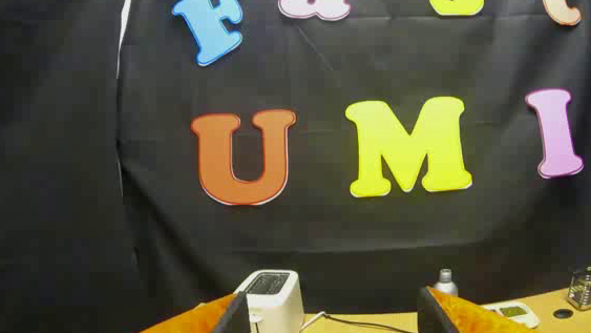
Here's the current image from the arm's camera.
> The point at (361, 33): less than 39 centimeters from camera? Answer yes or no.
no
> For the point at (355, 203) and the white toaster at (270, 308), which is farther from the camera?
the point at (355, 203)
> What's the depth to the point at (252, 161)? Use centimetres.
96.6 centimeters
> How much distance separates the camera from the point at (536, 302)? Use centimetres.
63.8 centimeters
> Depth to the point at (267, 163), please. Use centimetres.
96.1 centimeters
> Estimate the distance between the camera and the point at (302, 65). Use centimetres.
96.6 centimeters
